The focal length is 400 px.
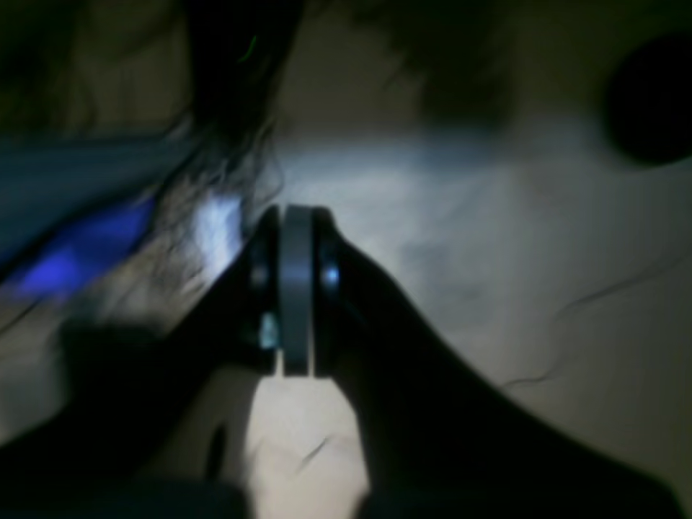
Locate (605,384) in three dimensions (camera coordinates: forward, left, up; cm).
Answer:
(21.8, -13.2, -6.4)

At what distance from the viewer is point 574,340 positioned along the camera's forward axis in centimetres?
21.1

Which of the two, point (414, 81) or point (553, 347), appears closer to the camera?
point (414, 81)

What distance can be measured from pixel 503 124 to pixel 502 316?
0.09m

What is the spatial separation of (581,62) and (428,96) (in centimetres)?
6.6

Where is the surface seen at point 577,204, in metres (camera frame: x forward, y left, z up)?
(0.195, -0.106, 0.026)

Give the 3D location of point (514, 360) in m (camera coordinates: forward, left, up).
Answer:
(0.211, -0.084, -0.051)

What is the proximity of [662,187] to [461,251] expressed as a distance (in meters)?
0.09

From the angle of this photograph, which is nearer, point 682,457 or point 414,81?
point 414,81

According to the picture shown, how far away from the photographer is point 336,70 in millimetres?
171

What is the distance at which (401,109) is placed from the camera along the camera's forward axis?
0.586 feet

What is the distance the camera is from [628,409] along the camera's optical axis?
22.2 cm

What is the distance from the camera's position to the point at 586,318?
20.8cm

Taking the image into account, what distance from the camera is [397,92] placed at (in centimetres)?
17.7

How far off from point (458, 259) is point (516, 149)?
56mm

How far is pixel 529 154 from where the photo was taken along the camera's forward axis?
18.9 centimetres

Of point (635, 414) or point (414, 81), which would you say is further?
point (635, 414)

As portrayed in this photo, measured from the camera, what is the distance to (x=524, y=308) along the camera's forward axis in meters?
0.20

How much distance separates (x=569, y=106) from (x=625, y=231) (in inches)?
2.54

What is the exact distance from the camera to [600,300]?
20.6 centimetres

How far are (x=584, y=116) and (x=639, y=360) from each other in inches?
4.94
